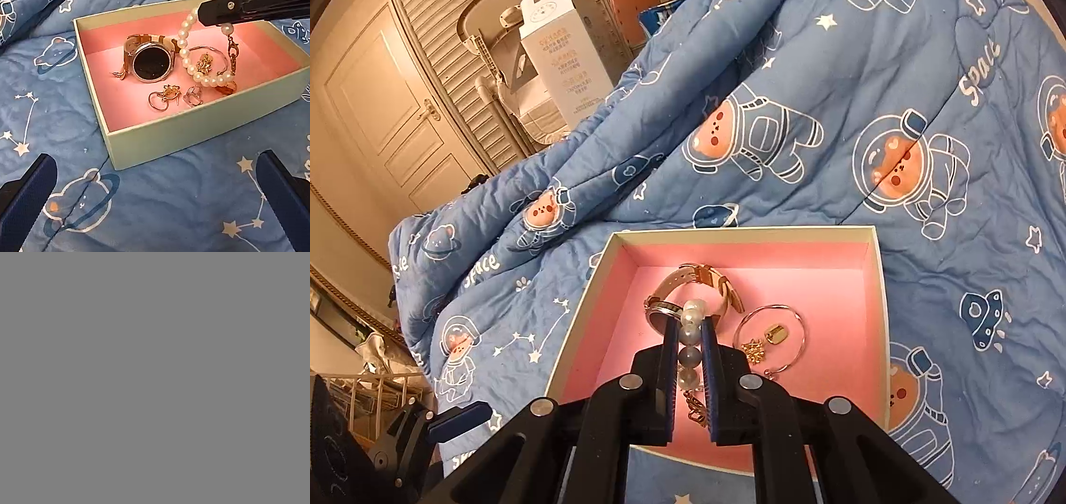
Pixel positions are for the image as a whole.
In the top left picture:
viewer distance to point (205,182) = 17.9 centimeters
the pink-lined box located at (117,138)/point (82,94) farther from lens = point (82,94)
the watch located at (152,62)-point (76,150) closer to camera = point (76,150)
point (64,237) camera distance = 14.6 centimeters
nearest to cam (point (276,22)|point (191,244)) = point (191,244)
point (293,173) depth value = 18.1 centimeters
